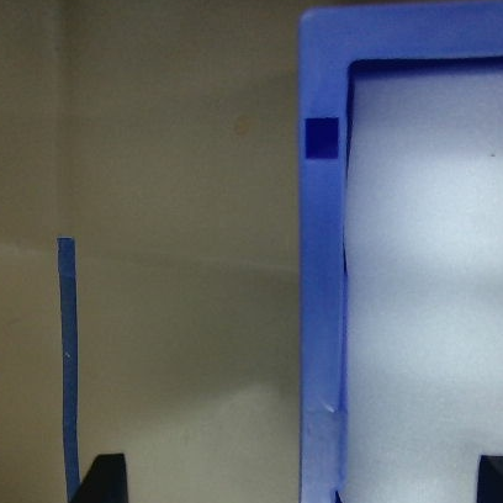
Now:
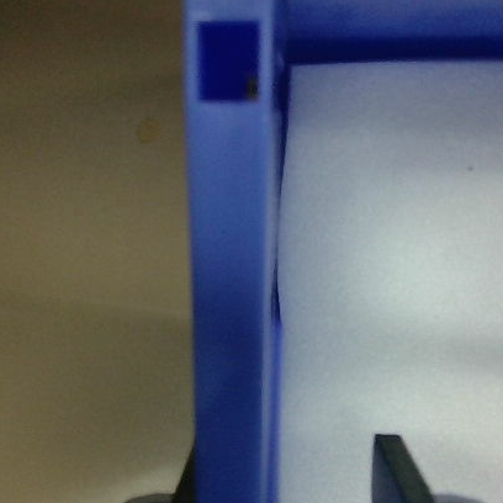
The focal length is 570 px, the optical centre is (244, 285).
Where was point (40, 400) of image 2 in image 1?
[160, 333]
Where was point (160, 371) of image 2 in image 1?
[252, 311]
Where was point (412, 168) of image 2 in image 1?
[448, 154]
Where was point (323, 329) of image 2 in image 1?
[378, 279]
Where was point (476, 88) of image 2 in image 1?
[499, 91]
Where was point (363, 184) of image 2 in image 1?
[409, 167]
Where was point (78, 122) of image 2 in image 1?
[191, 124]
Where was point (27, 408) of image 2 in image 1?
[151, 340]
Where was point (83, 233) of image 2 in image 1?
[194, 208]
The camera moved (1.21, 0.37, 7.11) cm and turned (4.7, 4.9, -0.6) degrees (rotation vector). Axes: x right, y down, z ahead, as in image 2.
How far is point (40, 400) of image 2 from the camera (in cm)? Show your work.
Match in image 1: (160, 333)
Lens distortion: small
Corrected for the turn = (160, 333) rotated by (-4.7, -4.9, 0.6) degrees = (107, 381)
Shift in x = 107 - 40 = 67 px
Pixels from centre = 107 - 244 = -137 px
Depth = (focal length × move right - pixels from centre × move ahead) / shift = (570 × 1.21 - (-137) × 7.11) / 67 = (689.7 - (-974.07)) / 67 = 1663.77 / 67 = 24.8 cm
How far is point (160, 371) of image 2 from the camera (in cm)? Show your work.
Match in image 1: (252, 311)
Lens distortion: small
Corrected for the turn = (252, 311) rotated by (-4.7, -4.9, 0.6) degrees = (203, 358)
Shift in x = 203 - 160 = 43 px
Pixels from centre = 203 - 244 = -41 px
Depth = (focal length × move right - pixels from centre × move ahead) / shift = (570 × 1.21 - (-41) × 7.11) / 43 = (689.7 - (-291.51)) / 43 = 981.21 / 43 = 22.8 cm
